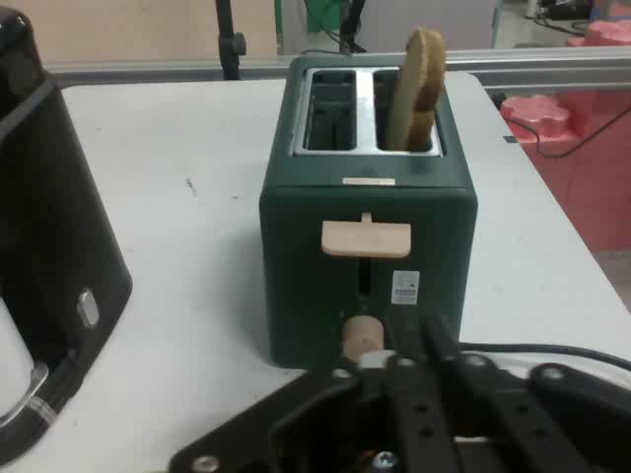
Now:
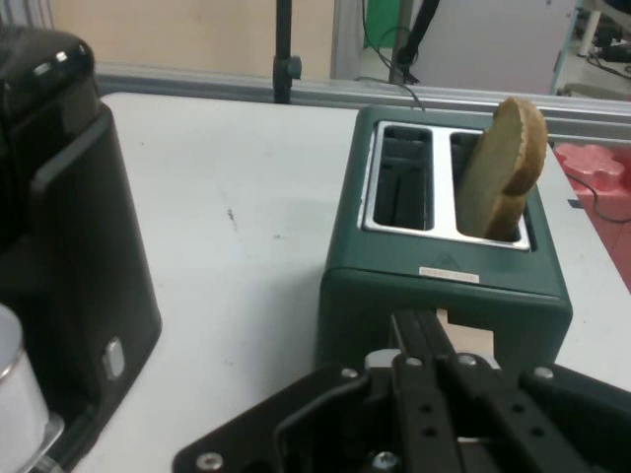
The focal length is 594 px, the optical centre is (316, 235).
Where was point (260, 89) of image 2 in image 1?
[211, 70]
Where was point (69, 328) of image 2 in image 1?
[40, 277]
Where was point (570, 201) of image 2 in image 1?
[506, 137]
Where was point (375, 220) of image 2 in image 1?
[304, 147]
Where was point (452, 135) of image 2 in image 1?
[374, 73]
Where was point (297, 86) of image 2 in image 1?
[245, 65]
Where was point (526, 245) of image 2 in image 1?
[438, 152]
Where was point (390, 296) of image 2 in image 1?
[320, 205]
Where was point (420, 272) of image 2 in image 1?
[343, 182]
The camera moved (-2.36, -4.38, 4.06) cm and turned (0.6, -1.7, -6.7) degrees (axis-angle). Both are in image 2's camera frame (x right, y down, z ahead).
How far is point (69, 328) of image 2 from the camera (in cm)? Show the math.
Match in image 1: (40, 277)
Lens distortion: small
Corrected for the turn = (40, 277) rotated by (-0.6, 1.7, 6.7) degrees = (58, 252)
Shift in y = 252 - 328 = -76 px
Pixels from centre = 252 - 235 = 17 px
Depth = (focal length · move down - pixels from centre · move ahead) / shift = (594 · (-4.38) - 17 · 4.06) / (-76) = (-2601.72 - 69.02) / (-76) = -2670.74 / (-76) = 35.1 cm
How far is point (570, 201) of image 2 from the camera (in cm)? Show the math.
Match in image 1: (506, 137)
Lens distortion: small
Corrected for the turn = (506, 137) rotated by (-0.6, 1.7, 6.7) degrees = (535, 166)
Shift in x = 535 - 570 = -35 px
Pixels from centre = 535 - 316 = 219 px
Depth = (focal length · move right - pixels from centre · move ahead) / shift = (594 · (-2.36) - 219 · 4.06) / (-35) = (-1401.84 - 889.14) / (-35) = -2290.98 / (-35) = 65.5 cm
